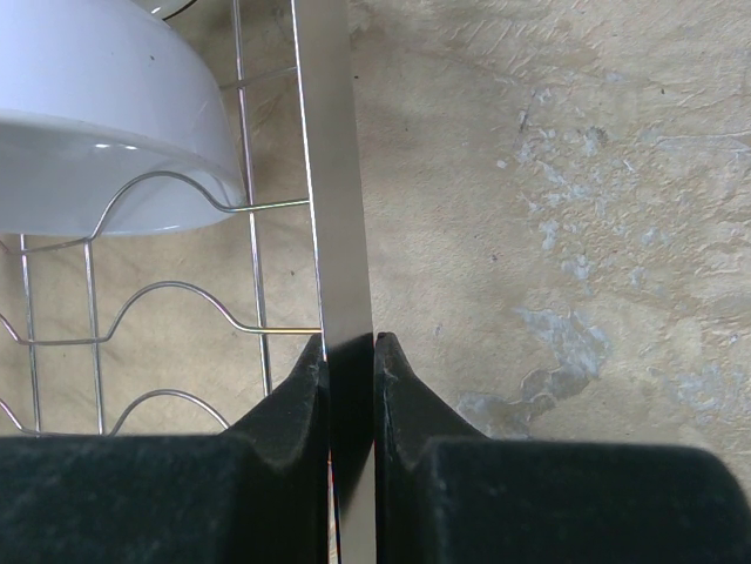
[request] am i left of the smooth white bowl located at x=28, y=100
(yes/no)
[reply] no
